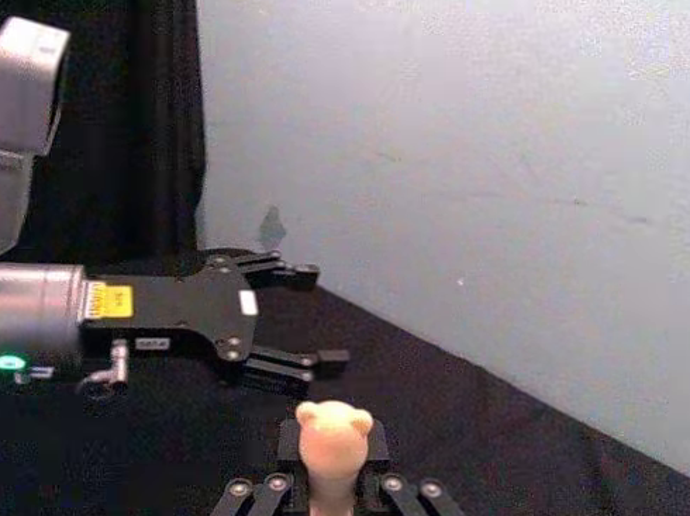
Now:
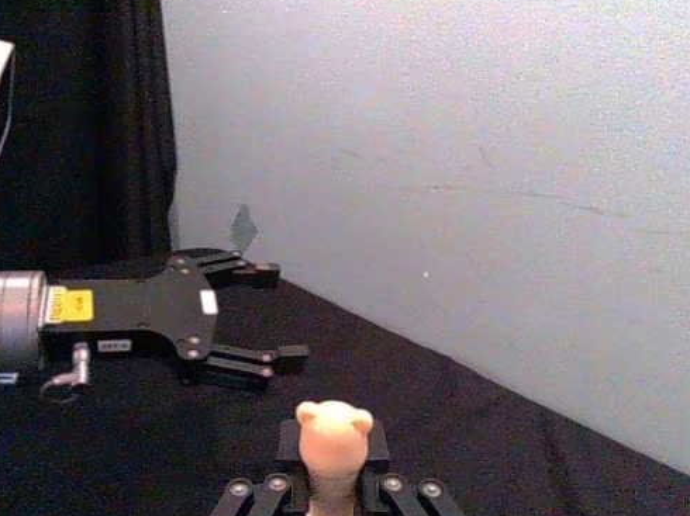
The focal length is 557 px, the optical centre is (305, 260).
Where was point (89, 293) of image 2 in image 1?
[129, 289]
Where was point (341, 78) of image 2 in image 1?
[379, 79]
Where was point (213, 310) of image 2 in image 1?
[252, 310]
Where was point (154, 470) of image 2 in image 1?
[183, 471]
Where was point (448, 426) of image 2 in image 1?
[483, 438]
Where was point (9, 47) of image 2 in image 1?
[65, 34]
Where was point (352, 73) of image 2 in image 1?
[390, 75]
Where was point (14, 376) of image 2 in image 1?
[49, 370]
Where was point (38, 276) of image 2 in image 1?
[79, 270]
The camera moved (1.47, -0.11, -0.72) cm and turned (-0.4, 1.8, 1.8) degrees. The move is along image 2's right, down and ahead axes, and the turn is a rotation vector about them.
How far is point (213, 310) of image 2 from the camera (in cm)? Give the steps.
Same point in image 1: (252, 310)
Lens distortion: small
Corrected for the turn = (252, 310) rotated by (0.4, -1.8, -1.8) degrees = (236, 308)
Disparity in x = 236 - 213 = 23 px
Pixels from centre = 236 - 305 = -69 px
Depth = (focal length * move right - pixels from centre * move ahead) / disparity = (557 * 1.47 - (-69) * (-0.72)) / 23 = (818.79 - 49.68) / 23 = 769.11 / 23 = 33.4 cm
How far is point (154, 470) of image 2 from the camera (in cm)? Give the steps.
Same point in image 1: (183, 471)
Lens distortion: small
Corrected for the turn = (183, 471) rotated by (0.4, -1.8, -1.8) degrees = (172, 472)
Disparity in x = 172 - 154 = 18 px
Pixels from centre = 172 - 305 = -133 px
Depth = (focal length * move right - pixels from centre * move ahead) / disparity = (557 * 1.47 - (-133) * (-0.72)) / 18 = (818.79 - 95.76) / 18 = 723.03 / 18 = 40.2 cm
